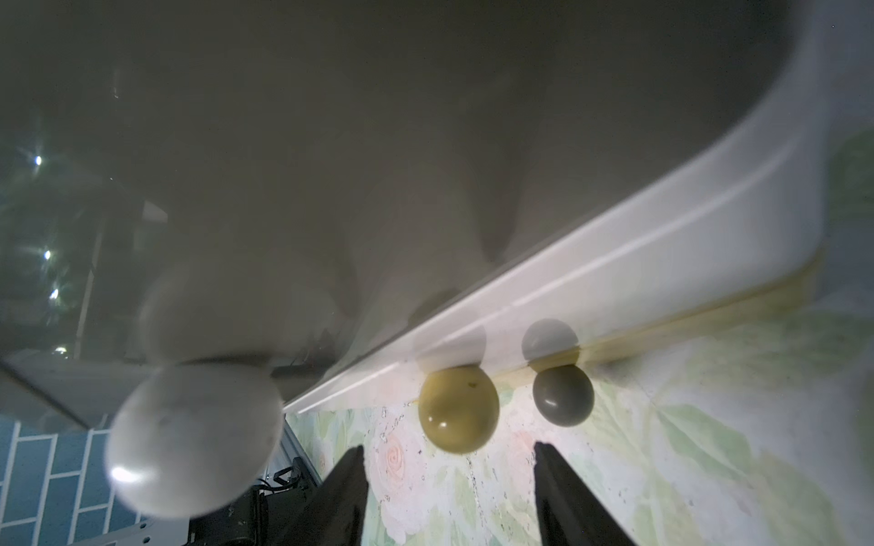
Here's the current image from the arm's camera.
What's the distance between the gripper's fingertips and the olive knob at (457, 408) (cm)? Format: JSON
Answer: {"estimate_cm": 1.6}
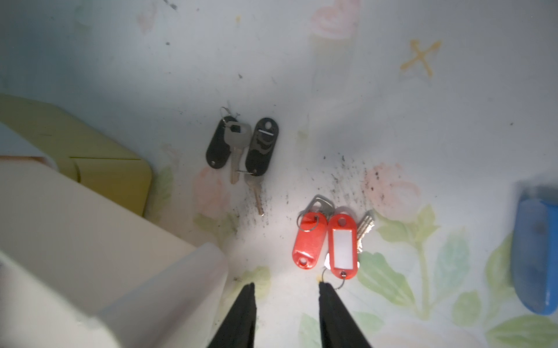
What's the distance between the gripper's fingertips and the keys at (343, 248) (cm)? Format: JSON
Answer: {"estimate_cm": 7.8}
